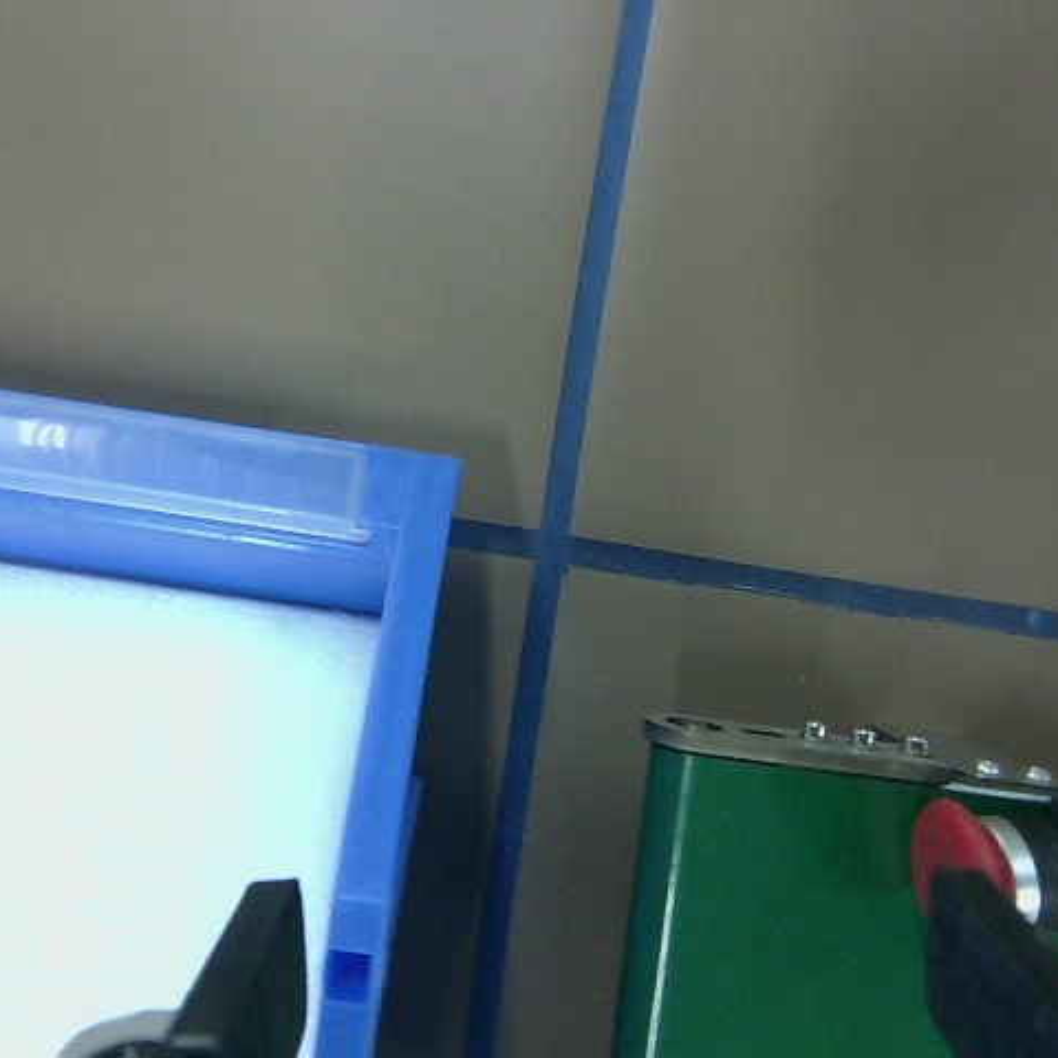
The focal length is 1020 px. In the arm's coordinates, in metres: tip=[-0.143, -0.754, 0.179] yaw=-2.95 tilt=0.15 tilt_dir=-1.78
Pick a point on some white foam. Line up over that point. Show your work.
White foam: at (78, 759)
Where the gripper would land: (539, 718)
Offset right in the image ~ -0.140 m
Offset up in the image ~ -0.003 m
Image right, in the arm's axes = (cos(yaw), sin(yaw)) = (cos(-2.95), sin(-2.95)) = (-0.982, -0.190)
Image up, in the arm's axes = (-sin(yaw), cos(yaw)) = (0.190, -0.982)
Move = offset right * image right + offset up * image up = -0.140 * (-0.982, -0.190) + (-0.003) * (0.190, -0.982) = (0.137, 0.030) m
New position = tip + move = (-0.143, -0.754) + (0.137, 0.030) = (-0.006, -0.724) m
Length of the move = sqrt(0.137**2 + 0.030**2) = 0.140 m
Already lined up (within 0.02 m)? 0.140 >= 0.02, so no
